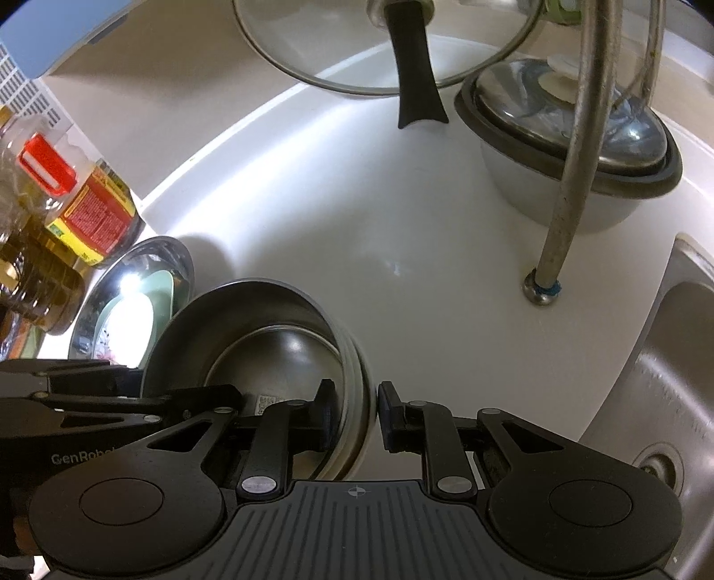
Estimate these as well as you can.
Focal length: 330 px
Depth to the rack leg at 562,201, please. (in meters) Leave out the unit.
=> 0.143
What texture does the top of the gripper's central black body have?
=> Parallel ridges
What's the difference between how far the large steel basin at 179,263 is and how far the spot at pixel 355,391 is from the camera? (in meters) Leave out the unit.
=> 0.179
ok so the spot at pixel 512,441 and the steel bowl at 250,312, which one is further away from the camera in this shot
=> steel bowl at 250,312
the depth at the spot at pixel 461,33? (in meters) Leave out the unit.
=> 0.343
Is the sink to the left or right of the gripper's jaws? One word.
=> Right
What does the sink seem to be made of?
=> The sink seems to be made of stainless steel.
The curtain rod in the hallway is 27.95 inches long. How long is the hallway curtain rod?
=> 27.95 inches
